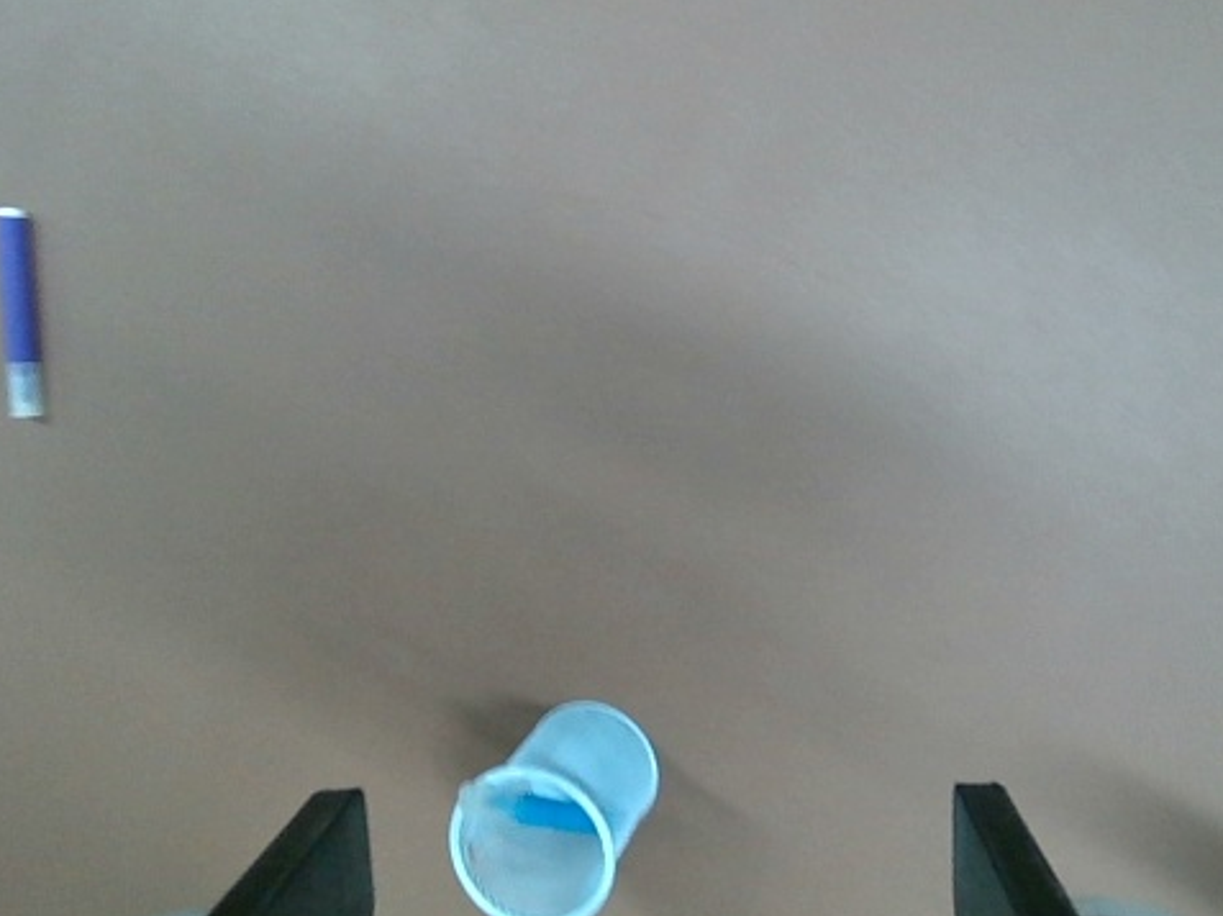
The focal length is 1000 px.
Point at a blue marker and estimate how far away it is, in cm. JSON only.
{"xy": [11, 224], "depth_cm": 62.1}
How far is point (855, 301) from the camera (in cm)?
54.4
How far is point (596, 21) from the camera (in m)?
0.553
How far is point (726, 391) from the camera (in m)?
0.562
